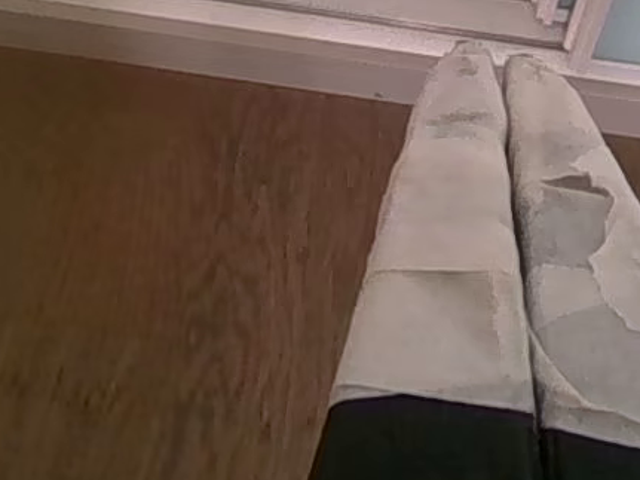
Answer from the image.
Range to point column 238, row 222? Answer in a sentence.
The z-distance from the camera to point column 238, row 222 is 70.7 centimeters.

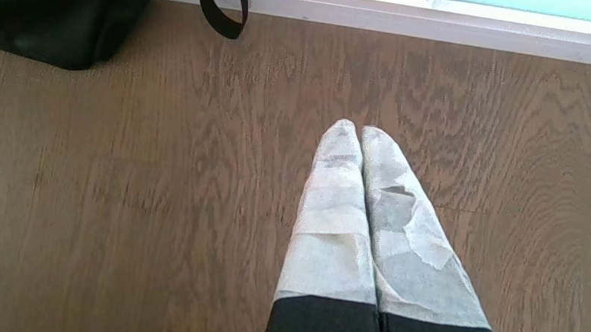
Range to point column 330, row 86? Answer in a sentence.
The z-distance from the camera to point column 330, row 86 is 58.7 centimeters.

